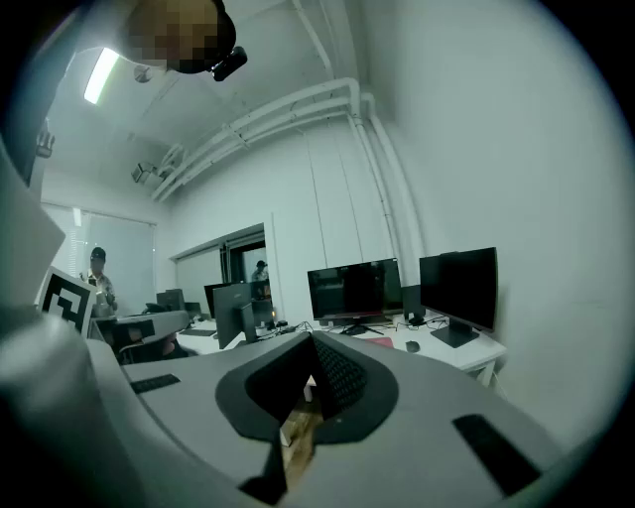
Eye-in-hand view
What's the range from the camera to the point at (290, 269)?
1.340m

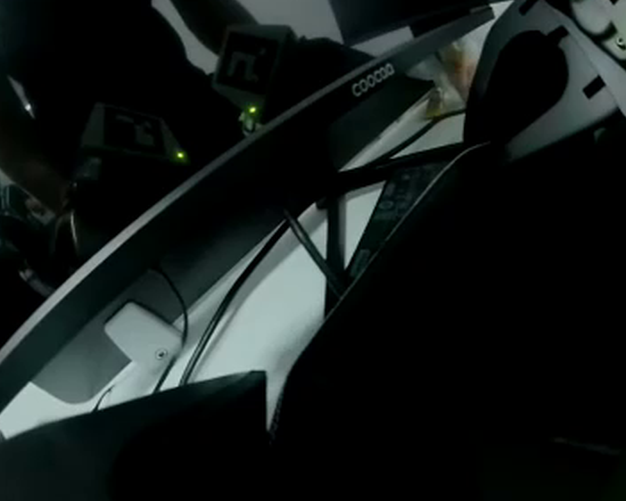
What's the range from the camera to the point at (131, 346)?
0.165m

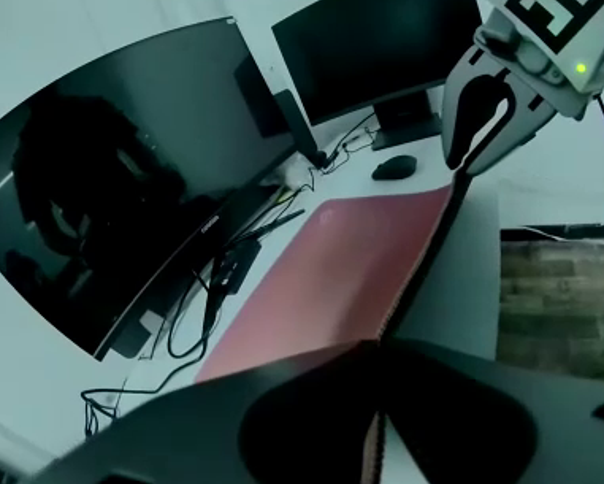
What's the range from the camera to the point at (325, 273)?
0.366m

